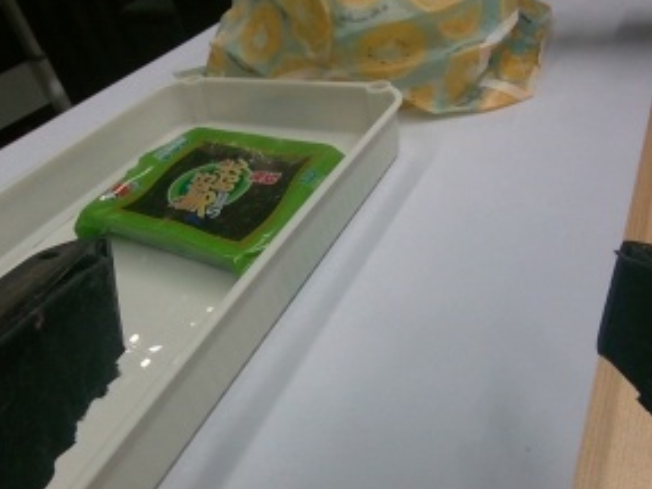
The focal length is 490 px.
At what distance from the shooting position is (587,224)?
24.7 centimetres

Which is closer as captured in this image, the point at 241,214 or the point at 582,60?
the point at 241,214

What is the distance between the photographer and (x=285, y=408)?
0.643ft

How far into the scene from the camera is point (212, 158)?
1.023ft

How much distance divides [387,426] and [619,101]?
0.280 meters

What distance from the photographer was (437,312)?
22.0 cm

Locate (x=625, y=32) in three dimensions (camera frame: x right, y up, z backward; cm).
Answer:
(24.9, 17.6, -41.1)

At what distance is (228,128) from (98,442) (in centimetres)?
26.3

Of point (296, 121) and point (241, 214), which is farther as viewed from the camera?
point (296, 121)

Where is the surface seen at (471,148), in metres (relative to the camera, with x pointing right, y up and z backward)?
(0.093, 0.061, -0.317)

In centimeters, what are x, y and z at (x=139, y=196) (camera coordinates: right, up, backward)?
(-11.0, 2.8, -28.6)

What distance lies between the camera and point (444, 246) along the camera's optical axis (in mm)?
252

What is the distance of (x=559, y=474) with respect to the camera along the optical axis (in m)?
0.162

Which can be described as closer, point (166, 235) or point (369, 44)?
point (166, 235)

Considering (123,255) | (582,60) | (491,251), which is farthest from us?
(582,60)

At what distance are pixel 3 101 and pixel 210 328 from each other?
191.6 cm

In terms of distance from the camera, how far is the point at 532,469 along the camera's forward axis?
16.4cm

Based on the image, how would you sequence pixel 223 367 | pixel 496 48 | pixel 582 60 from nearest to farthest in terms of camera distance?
pixel 223 367 → pixel 496 48 → pixel 582 60

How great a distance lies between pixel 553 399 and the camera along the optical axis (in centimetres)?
18.2

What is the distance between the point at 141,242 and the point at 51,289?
233 mm

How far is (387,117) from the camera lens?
0.287 meters

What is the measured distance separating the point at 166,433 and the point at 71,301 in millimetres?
118

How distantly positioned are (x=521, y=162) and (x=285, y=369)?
7.45 inches
